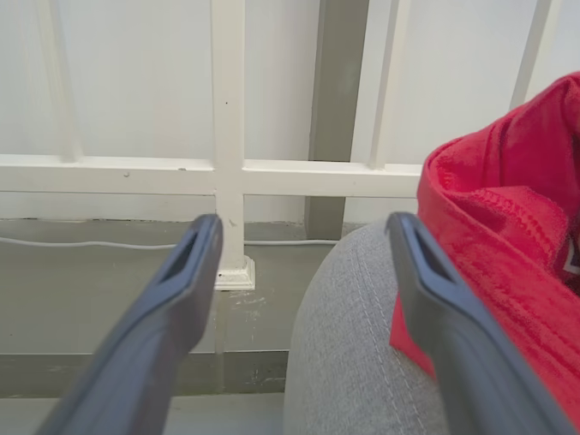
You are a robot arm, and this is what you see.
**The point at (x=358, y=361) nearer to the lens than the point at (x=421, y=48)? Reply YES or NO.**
YES

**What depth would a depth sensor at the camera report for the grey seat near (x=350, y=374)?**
The picture puts the grey seat near (x=350, y=374) at a depth of 21.7 cm.

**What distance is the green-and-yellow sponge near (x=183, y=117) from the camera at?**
I can't see the green-and-yellow sponge here.

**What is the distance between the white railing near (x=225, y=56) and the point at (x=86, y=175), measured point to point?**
The estimated distance from the point at (x=86, y=175) to the white railing near (x=225, y=56) is 24.1 cm.

